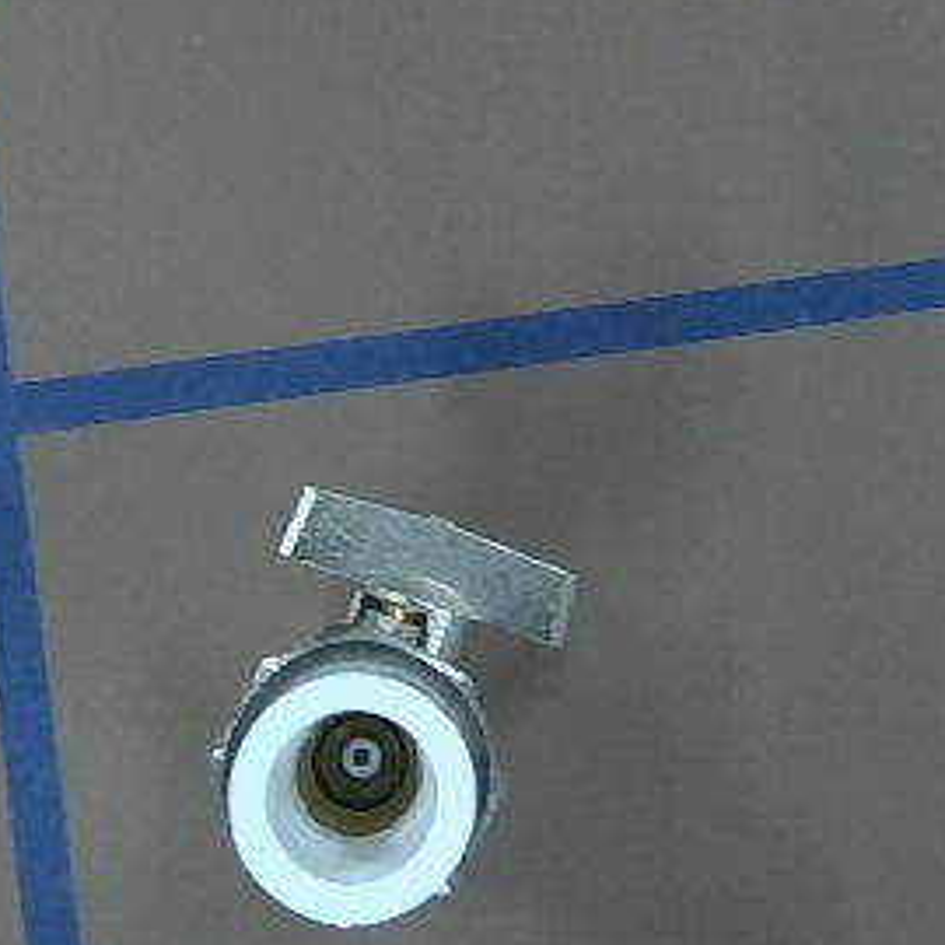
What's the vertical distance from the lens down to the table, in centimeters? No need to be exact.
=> 32 cm
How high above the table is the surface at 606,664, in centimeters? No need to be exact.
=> 0 cm
